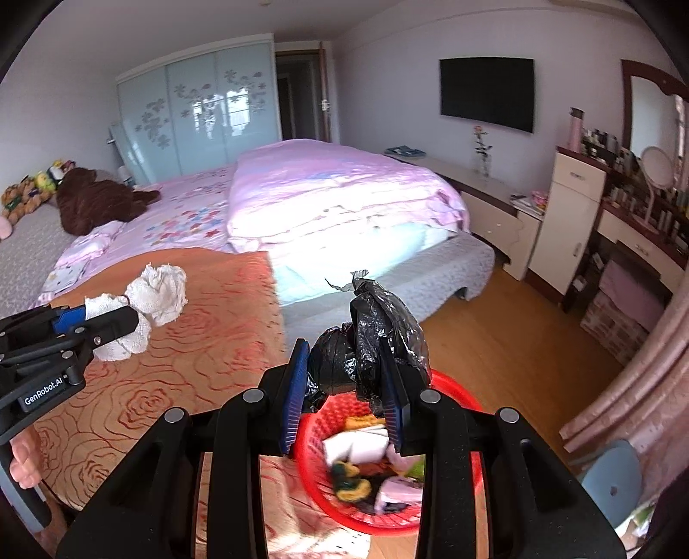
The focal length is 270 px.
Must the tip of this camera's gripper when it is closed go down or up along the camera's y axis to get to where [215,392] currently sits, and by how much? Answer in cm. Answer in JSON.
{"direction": "down", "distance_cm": 7.6}

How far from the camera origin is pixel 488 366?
884 millimetres

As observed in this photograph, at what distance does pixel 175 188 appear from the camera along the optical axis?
166.6 cm

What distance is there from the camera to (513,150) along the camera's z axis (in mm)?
1371

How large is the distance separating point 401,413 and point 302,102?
175.91 inches

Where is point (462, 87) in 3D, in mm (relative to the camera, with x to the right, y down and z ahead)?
(926, -1515, 1471)

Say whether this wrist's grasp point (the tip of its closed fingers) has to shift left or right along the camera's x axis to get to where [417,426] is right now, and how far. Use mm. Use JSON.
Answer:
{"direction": "right", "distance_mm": 21}

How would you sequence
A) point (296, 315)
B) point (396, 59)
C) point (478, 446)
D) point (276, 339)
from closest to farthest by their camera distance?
1. point (478, 446)
2. point (276, 339)
3. point (296, 315)
4. point (396, 59)

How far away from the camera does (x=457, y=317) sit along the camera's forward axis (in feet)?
3.63

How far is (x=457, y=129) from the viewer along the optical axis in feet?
5.83

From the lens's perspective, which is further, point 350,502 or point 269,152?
point 269,152

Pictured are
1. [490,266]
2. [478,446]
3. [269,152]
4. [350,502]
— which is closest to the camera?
[478,446]

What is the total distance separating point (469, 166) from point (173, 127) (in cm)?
357.1

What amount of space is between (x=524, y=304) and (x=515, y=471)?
1422 millimetres

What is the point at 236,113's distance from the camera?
283.7 centimetres

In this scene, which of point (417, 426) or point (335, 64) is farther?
point (335, 64)

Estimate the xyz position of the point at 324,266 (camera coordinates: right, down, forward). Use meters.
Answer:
(-0.057, -0.052, 0.842)

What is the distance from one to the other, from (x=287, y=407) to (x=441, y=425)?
45 millimetres

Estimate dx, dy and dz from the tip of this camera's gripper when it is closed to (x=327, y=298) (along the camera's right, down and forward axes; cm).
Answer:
(-5.0, 1.4, 75.0)

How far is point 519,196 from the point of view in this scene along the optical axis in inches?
48.70

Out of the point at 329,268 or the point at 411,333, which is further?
the point at 329,268

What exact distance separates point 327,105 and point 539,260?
11.399 ft

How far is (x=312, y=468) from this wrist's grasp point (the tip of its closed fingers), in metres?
0.19

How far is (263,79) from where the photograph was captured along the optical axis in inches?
105.66

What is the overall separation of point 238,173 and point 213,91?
2.73 metres

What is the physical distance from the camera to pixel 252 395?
2.94 inches

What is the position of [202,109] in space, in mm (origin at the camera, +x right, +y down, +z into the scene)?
(-1872, -2323, 2608)
